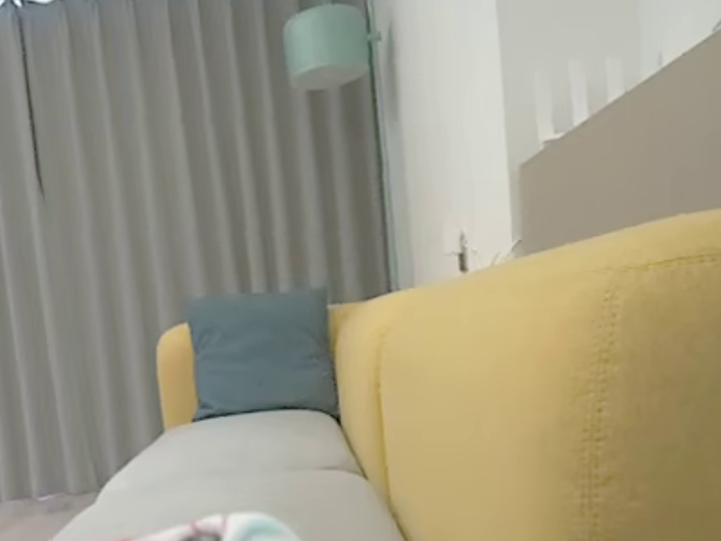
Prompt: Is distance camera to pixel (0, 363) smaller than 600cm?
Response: yep

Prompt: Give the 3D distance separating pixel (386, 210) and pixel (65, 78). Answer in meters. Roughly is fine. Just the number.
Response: 1.49

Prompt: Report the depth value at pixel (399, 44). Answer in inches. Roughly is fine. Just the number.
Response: 133

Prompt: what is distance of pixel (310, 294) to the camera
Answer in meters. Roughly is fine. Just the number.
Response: 3.03

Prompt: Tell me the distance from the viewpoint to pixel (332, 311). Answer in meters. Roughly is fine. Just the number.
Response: 3.07

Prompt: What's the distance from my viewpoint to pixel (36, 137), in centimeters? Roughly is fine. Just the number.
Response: 392

